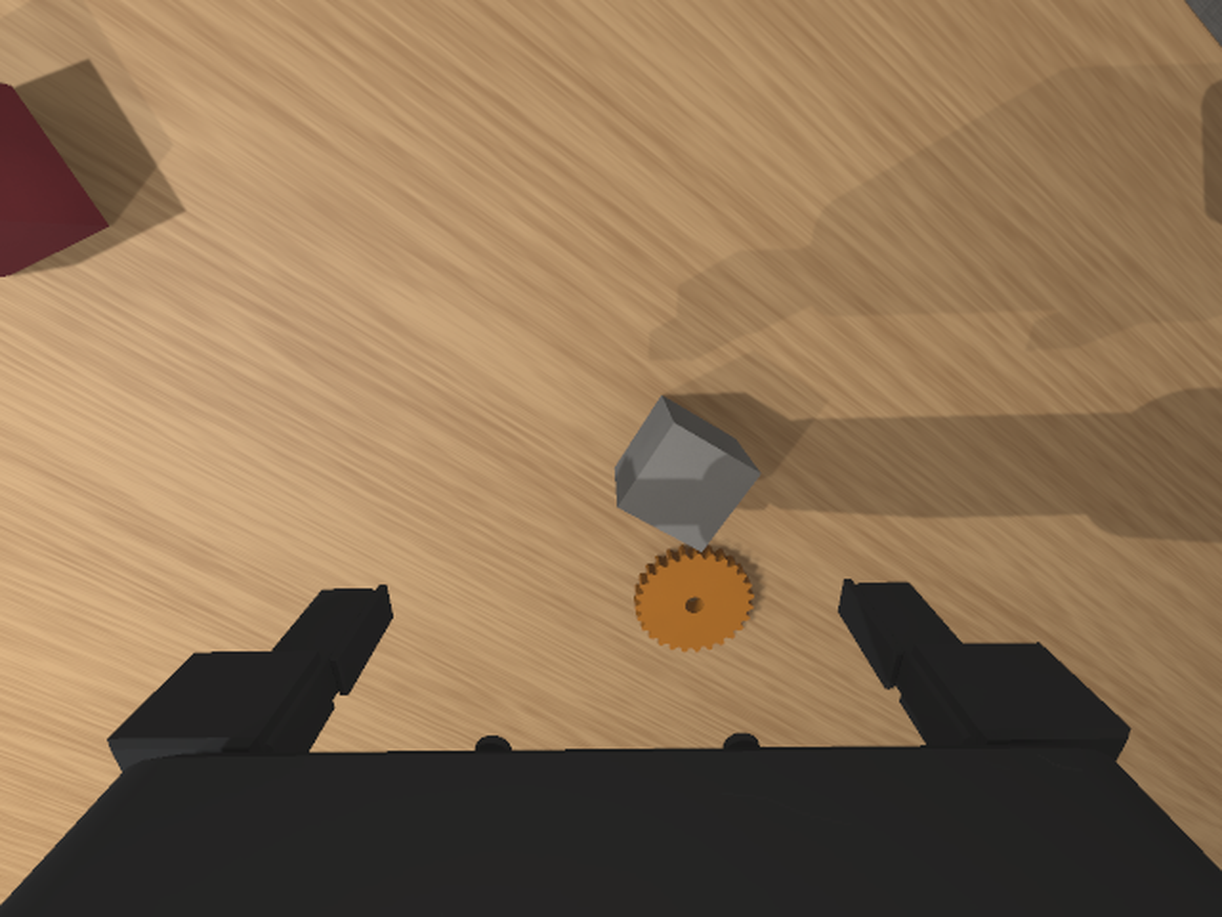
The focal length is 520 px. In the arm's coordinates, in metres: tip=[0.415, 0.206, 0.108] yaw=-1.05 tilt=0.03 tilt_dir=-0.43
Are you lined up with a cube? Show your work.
Cube: at (682, 474)
Spot straight below the gripper: (608, 455)
Gap right in the image ≈ 0.023 m
Gap up in the image ≈ 0.006 m (as if seen from straight overhead; perspective puts the point's pixel below the landing spot)
Image right, in the arm's axes = (cos(yaw), sin(yaw)) = (cos(-1.05), sin(-1.05)) = (0.498, -0.867)
Image up, in the arm's axes = (-sin(yaw), cos(yaw)) = (0.867, 0.498)
Move = gap right × image right + gap up × image up = 0.023 × (0.498, -0.867) + 0.006 × (0.867, 0.498) = (0.017, -0.017) m
Goal = tip + move = (0.415, 0.206) + (0.017, -0.017) = (0.432, 0.189) m
Length of the move = √(0.017² + (-0.017)²) = 0.024 m
Lined up (within 0.02 m)? 0.024 ≥ 0.02, so no
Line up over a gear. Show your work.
Gear: at (701, 581)
Spot straight below the gripper: (608, 455)
Gap right in the image ≈ 0.037 m
Gap up in the image ≈ -0.054 m
Image right, in the arm's axes = (cos(yaw), sin(yaw)) = (cos(-1.05), sin(-1.05)) = (0.498, -0.867)
Image up, in the arm's axes = (-sin(yaw), cos(yaw)) = (0.867, 0.498)
Move = gap right × image right + gap up × image up = 0.037 × (0.498, -0.867) + (-0.054) × (0.867, 0.498) = (-0.028, -0.059) m
Goal = tip + move = (0.415, 0.206) + (-0.028, -0.059) = (0.387, 0.147) m
Length of the move = √((-0.028)² + (-0.059)²) = 0.065 m
Lined up before moving (within 0.02 m)? 0.065 ≥ 0.02, so no
